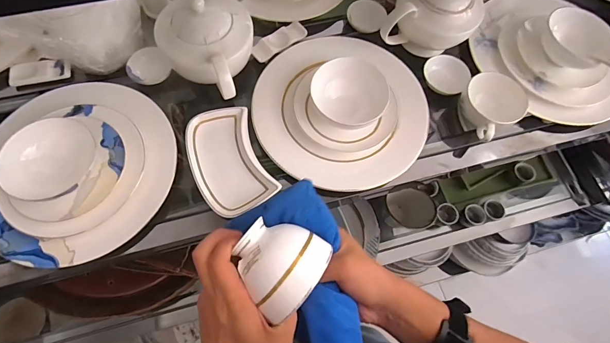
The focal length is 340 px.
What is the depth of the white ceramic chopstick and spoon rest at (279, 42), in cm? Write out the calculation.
Edges: (253, 56), (302, 25)
True span ≈ 9.6 cm
Apparent span = √((302 − 253)² + (56 − 25)²) = 58 px
Distance from the camera = focal length × true span / apparent span = 340 × 9.6 / 58 = 56.3 cm
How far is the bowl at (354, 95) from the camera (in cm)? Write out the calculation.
Edges: (310, 91), (389, 91)
True span ≈ 11.2 cm
Apparent span = 389 − 310 = 79 px
Distance from the camera = focal length × true span / apparent span = 340 × 11.2 / 79 = 48.2 cm
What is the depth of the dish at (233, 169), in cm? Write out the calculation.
Edges: (205, 112), (249, 209)
True span ≈ 15.2 cm
Apparent span = √((249 − 205)² + (209 − 112)²) = 107 px
Distance from the camera = focal length × true span / apparent span = 340 × 15.2 / 107 = 48.3 cm
